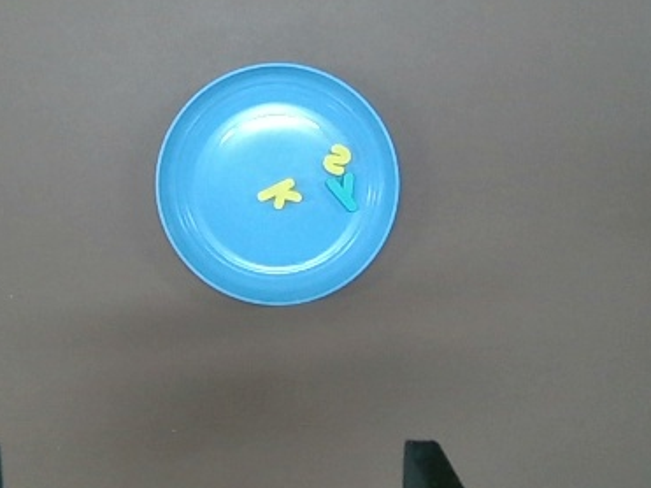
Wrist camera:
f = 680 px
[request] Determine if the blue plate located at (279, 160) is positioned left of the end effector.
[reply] nope
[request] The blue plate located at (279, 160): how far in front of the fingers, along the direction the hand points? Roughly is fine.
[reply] 41 cm
